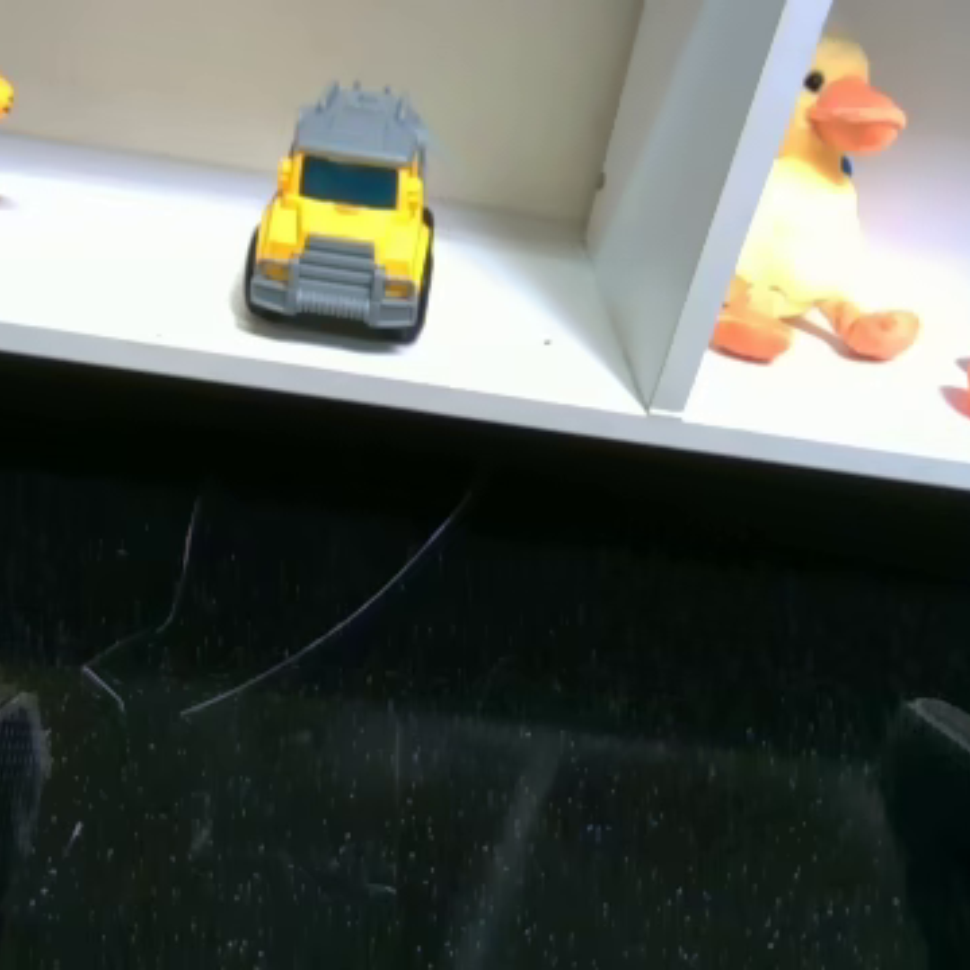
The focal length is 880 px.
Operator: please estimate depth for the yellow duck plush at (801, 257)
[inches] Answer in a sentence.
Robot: Measured from the camera, the yellow duck plush at (801, 257) is 13.6in away.
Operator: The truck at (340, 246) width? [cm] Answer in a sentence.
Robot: Width-wise, the truck at (340, 246) comes in at 5.2cm.
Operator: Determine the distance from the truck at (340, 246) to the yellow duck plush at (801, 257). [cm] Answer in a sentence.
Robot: As the crow flies, the truck at (340, 246) to the yellow duck plush at (801, 257) is 19.1cm.
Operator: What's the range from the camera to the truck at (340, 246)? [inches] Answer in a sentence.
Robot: From the lens, the truck at (340, 246) is about 11.0in away.
